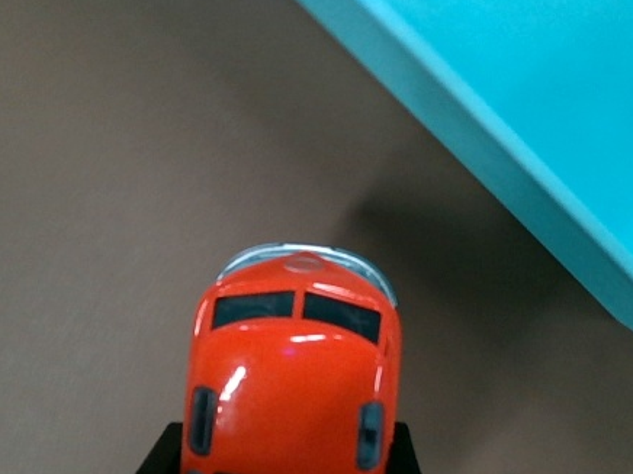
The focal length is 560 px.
Query: What distance is the surface at (372, 316) from the camera at? Answer in a sentence.
Result: That's 118 millimeters.
Query: I'd like to know which is nearer the camera: the surface at (267, 303) or the surface at (208, 221). Answer in a sentence.
Result: That's the surface at (267, 303).
Query: what is distance of the surface at (7, 460) to the camera
Answer in a sentence.
Result: It's 234 millimeters away.
Query: Okay, the surface at (561, 218) versus the surface at (437, 434): which one's closer to the camera? Tell me briefly.
Result: Should be the surface at (561, 218).
Query: What distance is the surface at (440, 352) from the camera at? Answer in a sentence.
Result: It's 223 millimeters away.
Query: Say how far the surface at (267, 303) is from the surface at (437, 434). Answer in a sentence.
Result: It comes to 140 millimeters.
